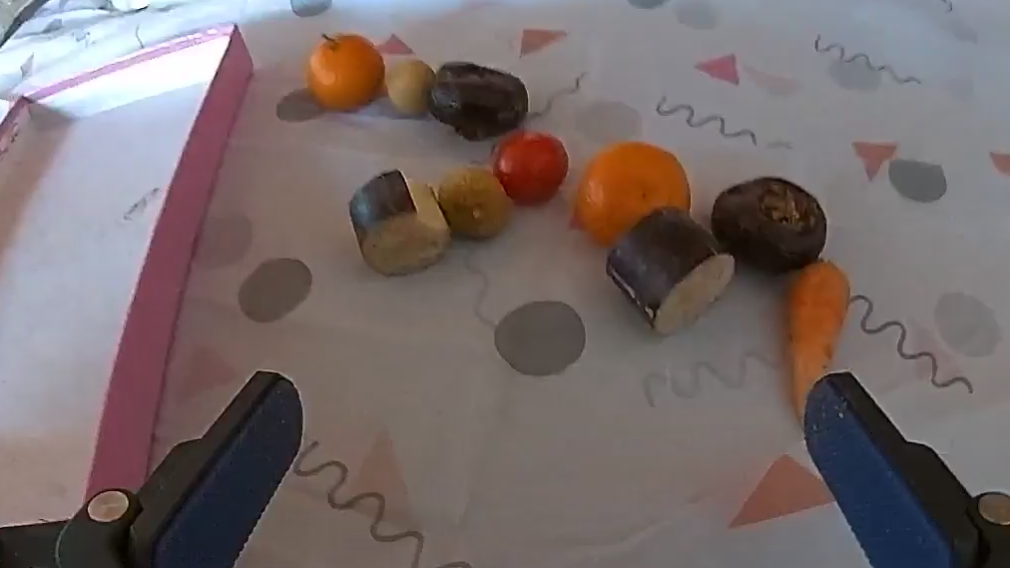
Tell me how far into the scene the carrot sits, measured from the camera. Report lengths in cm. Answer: Around 17.2 cm.
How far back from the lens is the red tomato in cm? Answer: Around 20.7 cm.
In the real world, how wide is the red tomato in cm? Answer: Around 2.6 cm.
